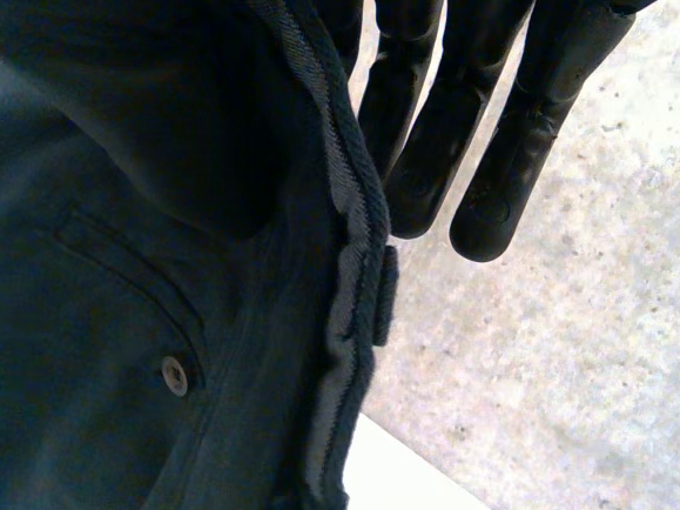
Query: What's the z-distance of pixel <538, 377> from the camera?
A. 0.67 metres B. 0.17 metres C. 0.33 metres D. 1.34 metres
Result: A
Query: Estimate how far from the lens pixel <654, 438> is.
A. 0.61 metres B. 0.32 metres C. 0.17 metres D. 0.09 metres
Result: A
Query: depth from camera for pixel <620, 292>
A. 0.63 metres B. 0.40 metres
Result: A
